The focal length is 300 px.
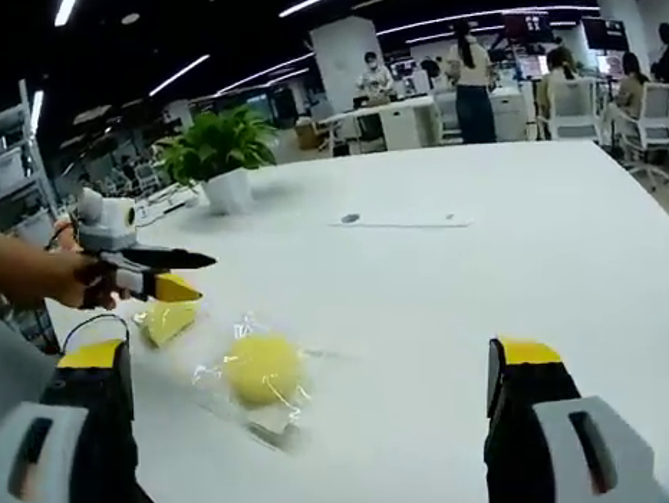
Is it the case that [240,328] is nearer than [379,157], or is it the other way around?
[240,328]

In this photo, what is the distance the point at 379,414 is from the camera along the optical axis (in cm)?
25.0

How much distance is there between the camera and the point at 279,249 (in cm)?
60.0

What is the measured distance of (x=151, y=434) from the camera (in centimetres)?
24.8

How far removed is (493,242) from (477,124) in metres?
2.373

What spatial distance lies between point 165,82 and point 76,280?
5.942 meters

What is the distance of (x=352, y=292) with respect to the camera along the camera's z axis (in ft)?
1.399

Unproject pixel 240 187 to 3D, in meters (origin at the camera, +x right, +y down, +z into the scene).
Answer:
(-0.283, -0.190, 0.866)

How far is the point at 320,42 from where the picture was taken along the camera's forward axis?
4549 mm

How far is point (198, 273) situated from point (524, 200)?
681 mm

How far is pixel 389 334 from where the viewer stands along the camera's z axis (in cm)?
33.9

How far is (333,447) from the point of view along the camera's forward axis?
228 millimetres

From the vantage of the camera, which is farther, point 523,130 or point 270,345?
point 523,130

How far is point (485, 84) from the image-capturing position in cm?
209.0

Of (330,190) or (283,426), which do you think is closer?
(283,426)

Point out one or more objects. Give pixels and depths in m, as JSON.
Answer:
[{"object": "white table", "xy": [465, 246], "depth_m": 0.447}, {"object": "round yellow block", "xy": [263, 368], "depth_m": 0.281}]

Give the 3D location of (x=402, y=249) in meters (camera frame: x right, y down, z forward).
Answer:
(0.113, -0.002, 0.491)

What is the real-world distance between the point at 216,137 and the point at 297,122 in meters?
4.888
